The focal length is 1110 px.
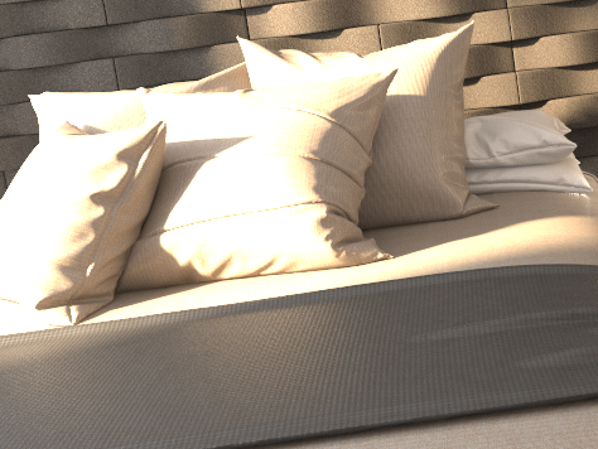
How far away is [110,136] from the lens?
2.53m

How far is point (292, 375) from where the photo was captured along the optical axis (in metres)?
1.83

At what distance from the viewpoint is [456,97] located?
2.86m

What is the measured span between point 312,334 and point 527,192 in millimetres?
1158

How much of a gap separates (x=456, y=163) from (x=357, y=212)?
356mm

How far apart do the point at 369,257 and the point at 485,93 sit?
1124 millimetres

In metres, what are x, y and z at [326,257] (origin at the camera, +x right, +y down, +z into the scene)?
(0.06, 0.07, 2.46)

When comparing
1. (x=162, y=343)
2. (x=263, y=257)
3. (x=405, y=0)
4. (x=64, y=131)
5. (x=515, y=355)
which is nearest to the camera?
(x=515, y=355)

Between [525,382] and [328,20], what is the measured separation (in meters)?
1.97

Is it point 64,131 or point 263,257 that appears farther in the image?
point 64,131

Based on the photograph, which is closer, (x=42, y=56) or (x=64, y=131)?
(x=64, y=131)

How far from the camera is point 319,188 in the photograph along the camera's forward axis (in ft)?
8.14

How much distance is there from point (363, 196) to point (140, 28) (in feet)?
4.00

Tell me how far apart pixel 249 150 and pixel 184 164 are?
0.15 metres

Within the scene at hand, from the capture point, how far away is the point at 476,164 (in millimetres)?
2988

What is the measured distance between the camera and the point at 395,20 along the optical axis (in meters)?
3.41

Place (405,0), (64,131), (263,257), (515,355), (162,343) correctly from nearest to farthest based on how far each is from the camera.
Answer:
(515,355), (162,343), (263,257), (64,131), (405,0)

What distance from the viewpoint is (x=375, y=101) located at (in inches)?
105

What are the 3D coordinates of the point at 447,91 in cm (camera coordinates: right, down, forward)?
(37, -34, 283)

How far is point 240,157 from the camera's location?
2.52 metres

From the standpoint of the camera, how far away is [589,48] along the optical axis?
3.30 meters

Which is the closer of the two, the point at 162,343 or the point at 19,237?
the point at 162,343

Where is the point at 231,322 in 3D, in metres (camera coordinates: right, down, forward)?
(-0.12, 0.18, 2.16)
